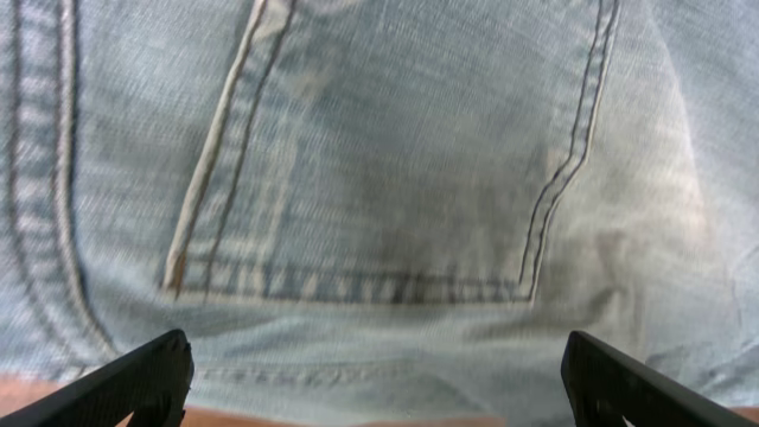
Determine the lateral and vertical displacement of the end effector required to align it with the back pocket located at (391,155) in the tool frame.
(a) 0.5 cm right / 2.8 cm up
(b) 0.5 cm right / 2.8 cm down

(a) 0.5 cm right / 2.8 cm up

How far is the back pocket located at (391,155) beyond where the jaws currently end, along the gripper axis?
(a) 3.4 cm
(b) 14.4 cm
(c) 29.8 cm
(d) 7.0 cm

(d) 7.0 cm

